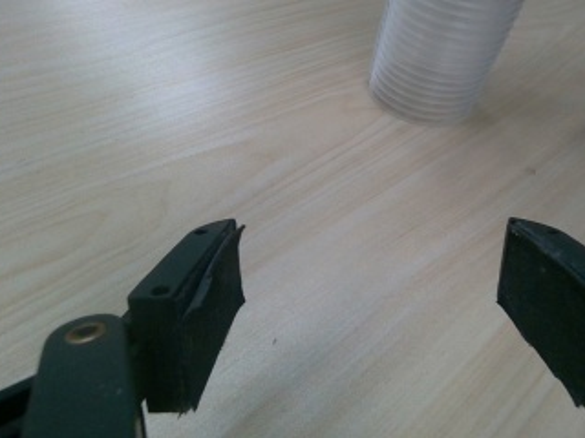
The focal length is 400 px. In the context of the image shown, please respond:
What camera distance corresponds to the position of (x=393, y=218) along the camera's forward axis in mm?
188

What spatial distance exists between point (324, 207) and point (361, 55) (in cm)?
14.1

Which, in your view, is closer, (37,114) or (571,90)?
(37,114)

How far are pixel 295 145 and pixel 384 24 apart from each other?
84mm

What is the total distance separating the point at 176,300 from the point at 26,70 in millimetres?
236

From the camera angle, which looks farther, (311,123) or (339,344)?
(311,123)

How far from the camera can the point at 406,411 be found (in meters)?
0.136

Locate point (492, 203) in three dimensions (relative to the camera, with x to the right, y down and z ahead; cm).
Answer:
(10.5, -0.8, 19.8)

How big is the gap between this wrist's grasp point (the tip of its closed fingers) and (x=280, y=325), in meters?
0.060

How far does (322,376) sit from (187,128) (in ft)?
0.473

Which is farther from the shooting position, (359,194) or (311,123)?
(311,123)

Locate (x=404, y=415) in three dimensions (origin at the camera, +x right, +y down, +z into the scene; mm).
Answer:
(40, 69, 135)

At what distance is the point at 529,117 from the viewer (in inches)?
9.67

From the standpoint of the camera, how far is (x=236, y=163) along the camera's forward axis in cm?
20.2

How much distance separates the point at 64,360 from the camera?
5.8cm

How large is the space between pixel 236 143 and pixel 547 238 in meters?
0.161

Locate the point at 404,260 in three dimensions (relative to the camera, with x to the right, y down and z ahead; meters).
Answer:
(0.051, 0.018, 0.174)

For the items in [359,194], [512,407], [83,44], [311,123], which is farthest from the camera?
[83,44]

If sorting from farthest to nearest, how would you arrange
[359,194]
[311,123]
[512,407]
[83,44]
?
[83,44], [311,123], [359,194], [512,407]

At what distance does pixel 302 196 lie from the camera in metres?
0.192

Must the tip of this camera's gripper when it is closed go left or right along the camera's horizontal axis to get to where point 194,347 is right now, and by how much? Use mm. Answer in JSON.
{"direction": "left", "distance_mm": 38}

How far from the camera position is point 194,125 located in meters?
0.218

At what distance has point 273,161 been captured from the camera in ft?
0.672

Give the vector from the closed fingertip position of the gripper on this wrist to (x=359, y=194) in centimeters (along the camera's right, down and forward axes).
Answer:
(1.2, -1.9, 8.4)

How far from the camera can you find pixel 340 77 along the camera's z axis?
0.838 ft

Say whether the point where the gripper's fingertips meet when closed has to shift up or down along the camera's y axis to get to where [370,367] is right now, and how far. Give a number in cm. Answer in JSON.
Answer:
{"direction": "down", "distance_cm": 4.9}

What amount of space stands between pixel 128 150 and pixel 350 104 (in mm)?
126
